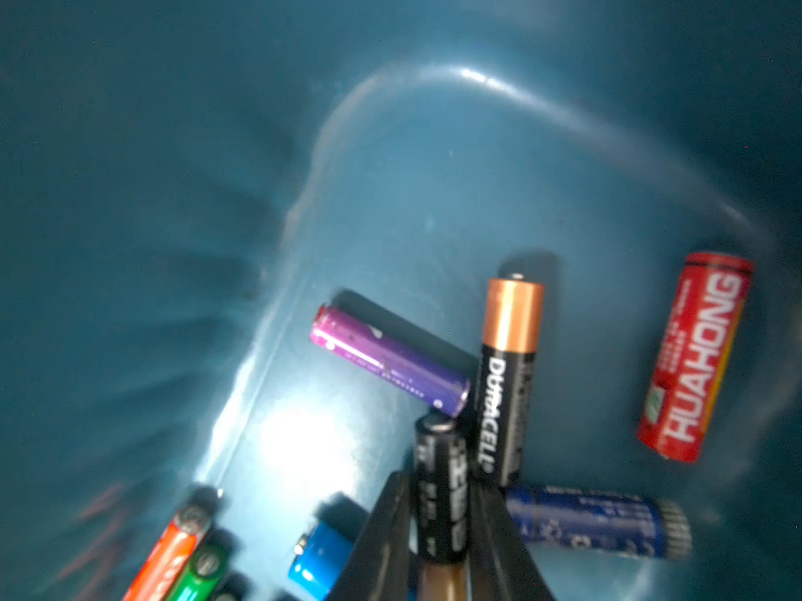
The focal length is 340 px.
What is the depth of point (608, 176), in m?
0.09
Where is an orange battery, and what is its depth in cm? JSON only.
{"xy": [184, 533], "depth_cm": 9.4}
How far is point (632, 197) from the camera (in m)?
0.09
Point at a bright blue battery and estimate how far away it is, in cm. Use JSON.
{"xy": [324, 549], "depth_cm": 9.5}
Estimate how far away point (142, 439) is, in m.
0.08
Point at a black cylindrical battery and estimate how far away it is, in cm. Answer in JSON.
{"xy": [441, 466], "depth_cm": 8.2}
